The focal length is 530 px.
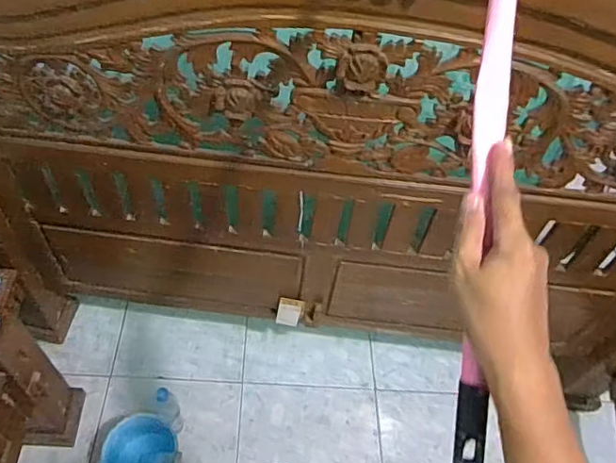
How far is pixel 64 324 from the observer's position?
5.143ft

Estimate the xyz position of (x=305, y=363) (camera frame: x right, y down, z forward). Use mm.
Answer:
(-10, 390, 1605)

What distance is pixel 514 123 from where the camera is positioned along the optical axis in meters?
0.894

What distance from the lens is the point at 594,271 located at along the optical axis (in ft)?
3.957

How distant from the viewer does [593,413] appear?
64.82 inches

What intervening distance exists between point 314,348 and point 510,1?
4.293 ft

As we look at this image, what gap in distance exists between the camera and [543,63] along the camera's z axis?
80.8cm

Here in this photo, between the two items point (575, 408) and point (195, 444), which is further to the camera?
point (575, 408)

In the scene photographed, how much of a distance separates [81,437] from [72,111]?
3.224 ft

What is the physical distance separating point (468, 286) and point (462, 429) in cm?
12.1

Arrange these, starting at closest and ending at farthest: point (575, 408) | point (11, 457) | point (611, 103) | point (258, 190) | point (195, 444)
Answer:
point (611, 103) < point (258, 190) < point (11, 457) < point (195, 444) < point (575, 408)

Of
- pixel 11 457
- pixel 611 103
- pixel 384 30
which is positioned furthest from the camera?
pixel 11 457

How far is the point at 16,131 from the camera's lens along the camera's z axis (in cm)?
98.5

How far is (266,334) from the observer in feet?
5.468

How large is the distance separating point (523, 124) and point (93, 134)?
76.5cm

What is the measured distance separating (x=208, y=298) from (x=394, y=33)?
3.381 feet

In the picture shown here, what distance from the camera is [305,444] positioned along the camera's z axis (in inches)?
58.01

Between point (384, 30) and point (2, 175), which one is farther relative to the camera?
point (2, 175)

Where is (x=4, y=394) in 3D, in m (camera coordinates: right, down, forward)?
(-0.646, 0.346, 1.100)

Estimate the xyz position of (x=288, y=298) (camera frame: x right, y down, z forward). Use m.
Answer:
(-0.053, 0.174, 1.401)

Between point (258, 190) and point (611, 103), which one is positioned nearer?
point (611, 103)

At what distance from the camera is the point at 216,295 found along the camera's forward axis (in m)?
1.567

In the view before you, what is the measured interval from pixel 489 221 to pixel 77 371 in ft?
5.054
